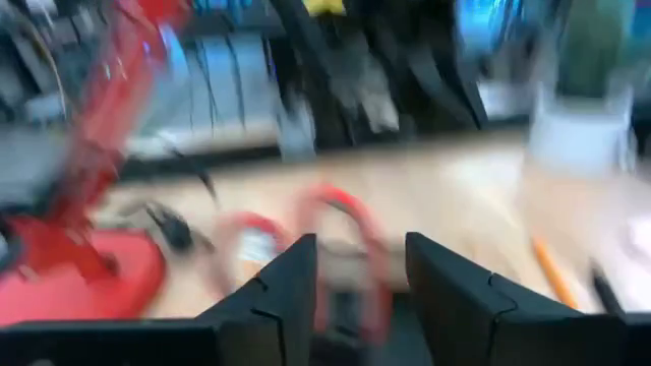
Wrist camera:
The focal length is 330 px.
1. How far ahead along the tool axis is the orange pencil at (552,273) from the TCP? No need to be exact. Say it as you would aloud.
One hundred forty-one millimetres.
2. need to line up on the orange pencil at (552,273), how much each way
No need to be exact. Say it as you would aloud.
Right one hundred eighty-two millimetres and down one hundred ten millimetres.
